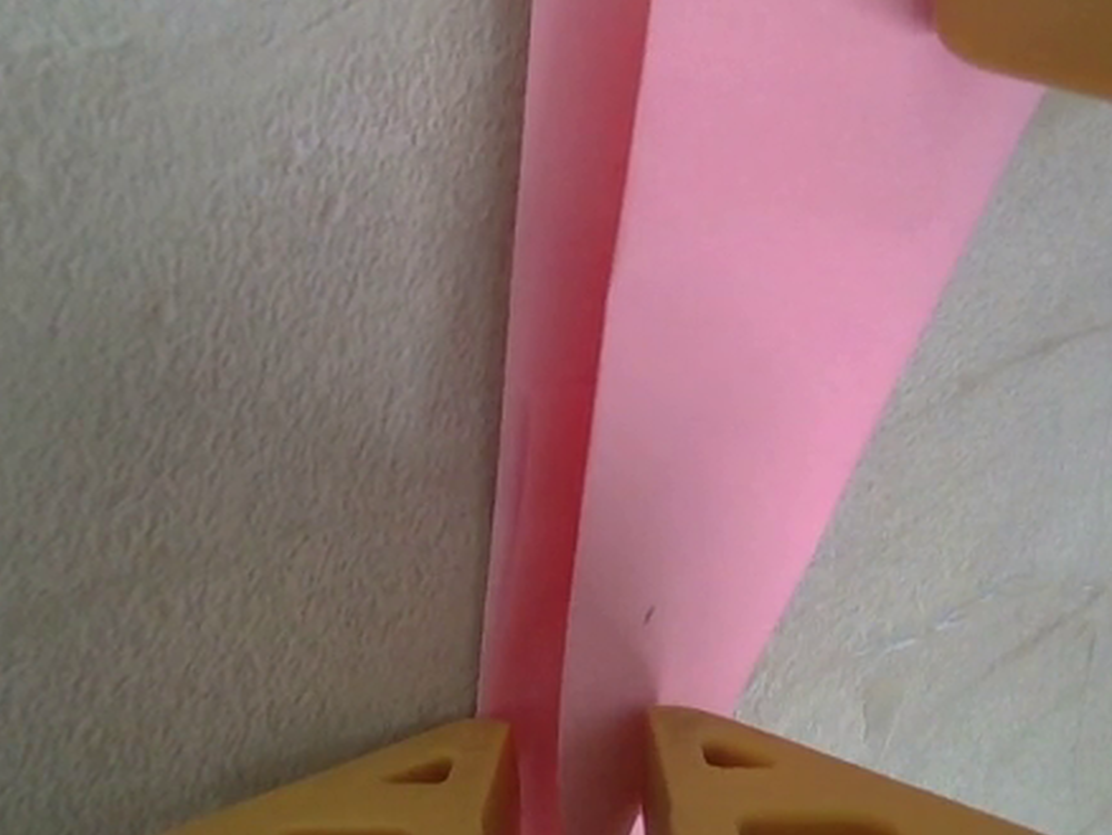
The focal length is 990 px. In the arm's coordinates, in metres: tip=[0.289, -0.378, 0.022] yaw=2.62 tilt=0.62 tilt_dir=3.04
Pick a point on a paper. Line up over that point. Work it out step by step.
Paper: pixel (773, 244)
Going straight down, the gripper lands at: (569, 753)
Error right in the picture ≈ 0.022 m
Error up in the picture ≈ 0.047 m
Picture right, in the arm's axes = (cos(yaw), sin(yaw)) = (cos(2.62), sin(2.62)) = (-0.867, 0.498)
Picture up, in the arm's axes = (-sin(yaw), cos(yaw)) = (-0.498, -0.867)
Move = error right × picture right + error up × picture up = 0.022 × (-0.867, 0.498) + 0.047 × (-0.498, -0.867) = (-0.042, -0.030) m
Target = tip + move = (0.289, -0.378) + (-0.042, -0.030) = (0.247, -0.408) m
Length of the move = √((-0.042)² + (-0.030)²) = 0.052 m
Lined up already (within 0.02 m)? 0.052 ≥ 0.02, so no
